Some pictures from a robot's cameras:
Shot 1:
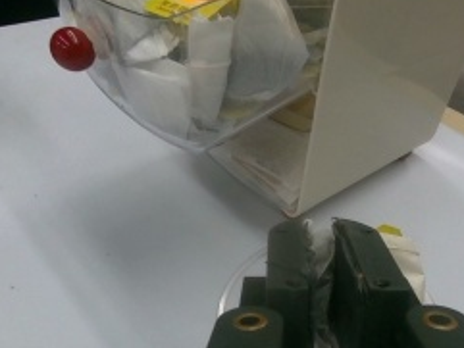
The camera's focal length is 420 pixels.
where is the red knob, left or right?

Left.

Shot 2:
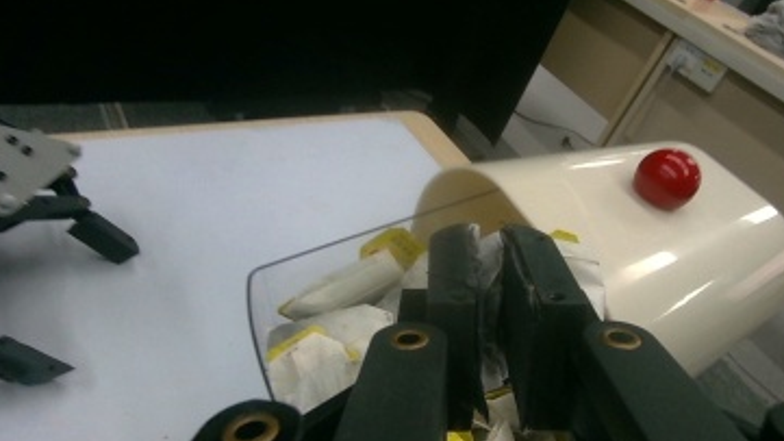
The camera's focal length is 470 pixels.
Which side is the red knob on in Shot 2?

Right.

